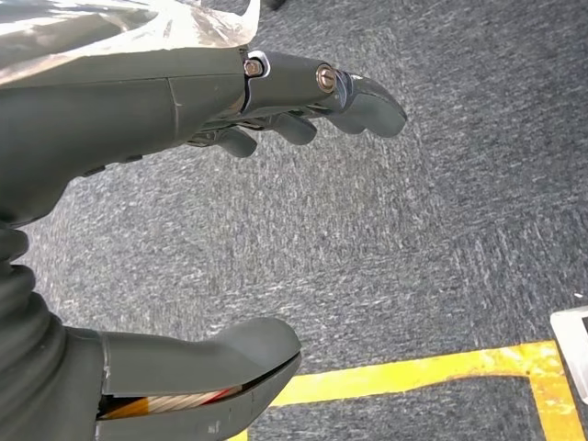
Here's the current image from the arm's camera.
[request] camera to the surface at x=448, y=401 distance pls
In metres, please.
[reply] 0.535
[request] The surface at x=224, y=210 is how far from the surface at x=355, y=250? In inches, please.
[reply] 11.5
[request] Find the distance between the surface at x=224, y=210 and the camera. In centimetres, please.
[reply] 81.1
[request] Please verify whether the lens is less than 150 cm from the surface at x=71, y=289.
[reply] Yes.
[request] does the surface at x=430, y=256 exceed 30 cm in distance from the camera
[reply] Yes.
